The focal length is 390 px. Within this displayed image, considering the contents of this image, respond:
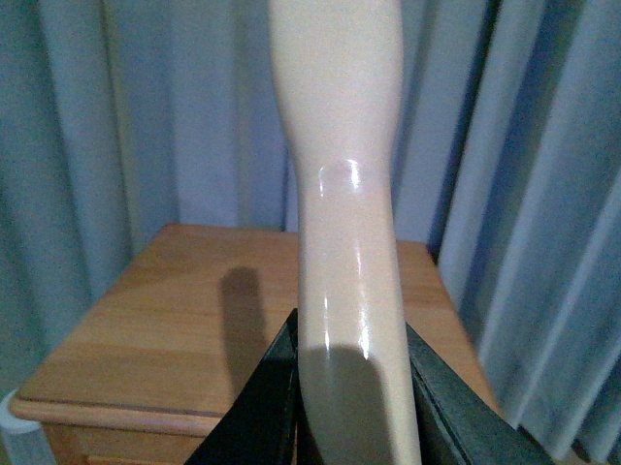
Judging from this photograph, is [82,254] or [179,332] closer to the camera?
[179,332]

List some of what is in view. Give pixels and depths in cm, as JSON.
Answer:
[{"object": "cream handle", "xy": [340, 116], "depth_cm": 9.2}, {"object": "grey curtain", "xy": [543, 194], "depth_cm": 62.1}, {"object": "wooden bedside table", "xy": [176, 330], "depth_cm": 47.9}]

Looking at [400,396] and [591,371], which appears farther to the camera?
[591,371]

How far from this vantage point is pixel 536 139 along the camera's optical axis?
581 millimetres

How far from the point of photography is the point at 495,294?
26.45 inches

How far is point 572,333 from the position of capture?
71.2cm

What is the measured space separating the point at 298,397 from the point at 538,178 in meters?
0.64

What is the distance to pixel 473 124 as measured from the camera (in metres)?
0.58

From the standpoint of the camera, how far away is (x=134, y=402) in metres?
0.38

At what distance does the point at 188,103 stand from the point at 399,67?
0.60 meters

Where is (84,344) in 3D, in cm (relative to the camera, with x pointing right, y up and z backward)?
(-26.6, -12.7, -45.2)

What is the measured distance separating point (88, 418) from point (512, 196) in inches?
25.67

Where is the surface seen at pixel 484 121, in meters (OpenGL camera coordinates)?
(0.261, 0.174, -0.575)

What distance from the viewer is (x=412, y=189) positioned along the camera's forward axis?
2.164 ft

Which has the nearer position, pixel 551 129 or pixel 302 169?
pixel 302 169

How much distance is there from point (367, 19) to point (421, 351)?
3.23 inches

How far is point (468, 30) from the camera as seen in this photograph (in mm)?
551

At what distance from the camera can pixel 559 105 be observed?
548mm
